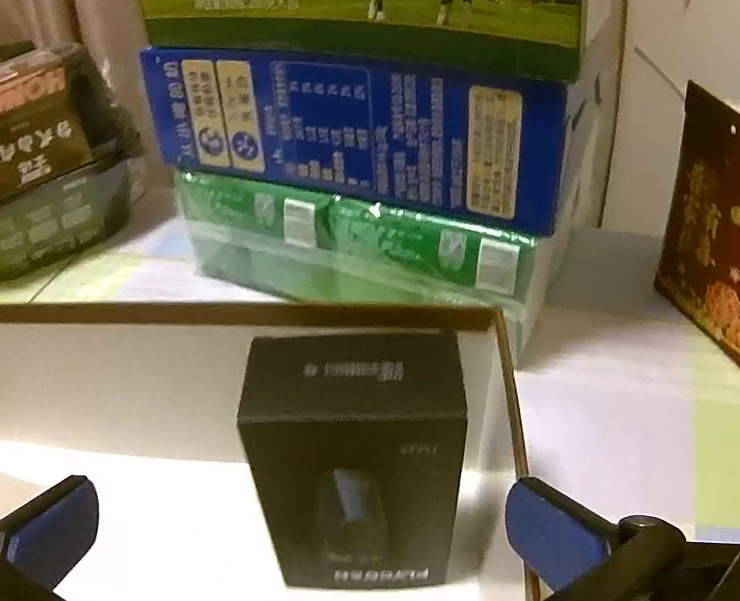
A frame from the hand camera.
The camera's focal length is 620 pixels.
Query: Distance of the surface at (93, 234) from the lens? I need it in centimeters. Answer in JSON.
Result: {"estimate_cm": 52.4}
Query: Of the surface at (263, 206) and the surface at (51, 236), is the latter farther from the camera? Answer in JSON.
Result: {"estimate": true}
Query: Give a pixel on a black carton, and its distance along the optical axis in centimeters. Answer in JSON.
Result: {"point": [354, 463], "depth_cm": 22.0}
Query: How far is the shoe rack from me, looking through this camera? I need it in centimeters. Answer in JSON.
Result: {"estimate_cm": null}
